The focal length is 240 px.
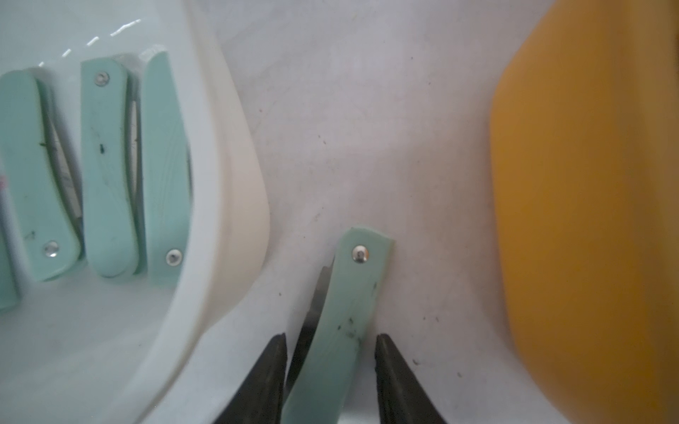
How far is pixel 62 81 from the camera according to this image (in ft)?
0.365

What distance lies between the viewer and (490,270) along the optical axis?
0.315ft

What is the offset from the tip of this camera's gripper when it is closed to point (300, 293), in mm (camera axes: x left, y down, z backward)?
(14, -19, -5)

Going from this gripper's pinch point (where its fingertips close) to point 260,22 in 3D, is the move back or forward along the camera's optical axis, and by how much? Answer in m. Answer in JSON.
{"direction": "forward", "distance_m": 0.020}

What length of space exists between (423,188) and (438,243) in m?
0.022

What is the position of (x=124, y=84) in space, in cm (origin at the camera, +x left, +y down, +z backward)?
(9.3, -5.4, -10.7)

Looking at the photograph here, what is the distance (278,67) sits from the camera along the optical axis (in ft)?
0.366

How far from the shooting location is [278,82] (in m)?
0.111

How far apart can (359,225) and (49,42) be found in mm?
160

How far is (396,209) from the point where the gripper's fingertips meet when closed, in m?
0.058

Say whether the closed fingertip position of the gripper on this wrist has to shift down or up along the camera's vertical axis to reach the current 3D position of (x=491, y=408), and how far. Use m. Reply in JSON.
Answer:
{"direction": "down", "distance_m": 0.019}

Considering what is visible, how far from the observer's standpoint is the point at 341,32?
4.39 inches

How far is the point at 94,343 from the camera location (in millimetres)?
102

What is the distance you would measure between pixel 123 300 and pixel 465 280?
145 millimetres

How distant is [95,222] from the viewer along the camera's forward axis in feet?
0.330

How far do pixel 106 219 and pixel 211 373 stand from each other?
2.95 inches

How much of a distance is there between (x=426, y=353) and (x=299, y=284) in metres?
0.057

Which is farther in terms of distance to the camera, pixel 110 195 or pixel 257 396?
pixel 110 195

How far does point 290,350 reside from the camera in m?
0.098

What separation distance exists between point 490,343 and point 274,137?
119mm

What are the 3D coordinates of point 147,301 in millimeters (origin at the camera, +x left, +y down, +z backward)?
(79, 36, -103)

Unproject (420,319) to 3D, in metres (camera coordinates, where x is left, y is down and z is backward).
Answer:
(-0.036, 0.040, -0.096)

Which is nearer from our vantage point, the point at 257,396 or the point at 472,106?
the point at 257,396

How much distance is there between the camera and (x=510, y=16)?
0.106 metres
